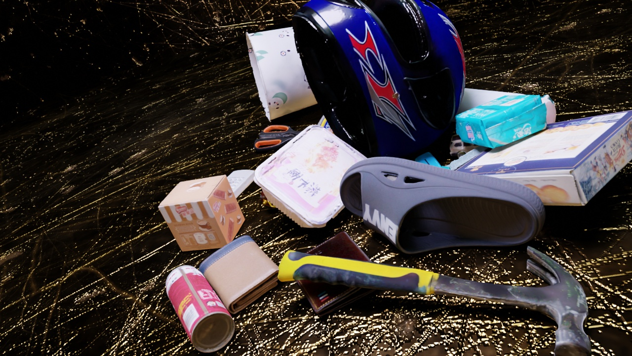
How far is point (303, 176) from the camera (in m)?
0.695
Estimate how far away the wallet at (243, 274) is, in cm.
63.6
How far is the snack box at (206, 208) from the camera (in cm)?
74.9
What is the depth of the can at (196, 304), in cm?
58.1
